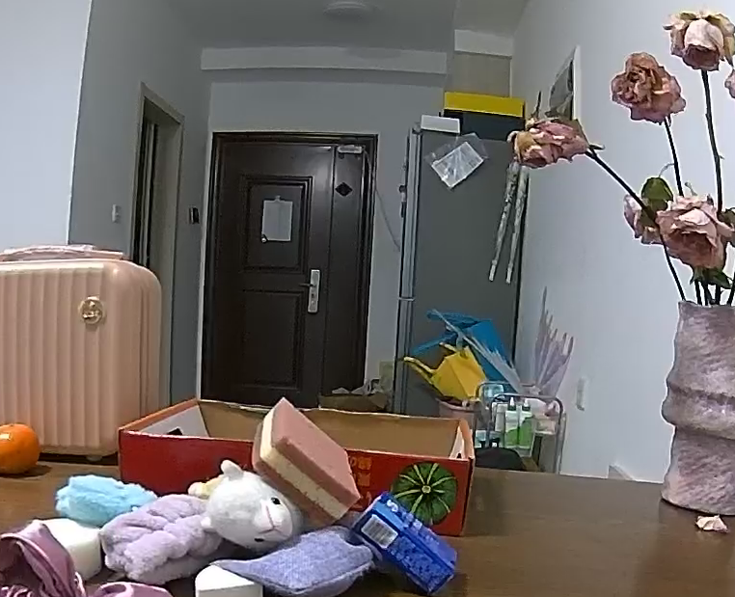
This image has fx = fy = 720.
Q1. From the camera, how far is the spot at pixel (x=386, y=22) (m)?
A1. 4.37

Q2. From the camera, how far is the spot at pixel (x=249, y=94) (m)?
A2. 5.12

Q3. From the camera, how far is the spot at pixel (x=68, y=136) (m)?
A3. 2.93

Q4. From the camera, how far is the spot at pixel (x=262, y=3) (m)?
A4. 4.09

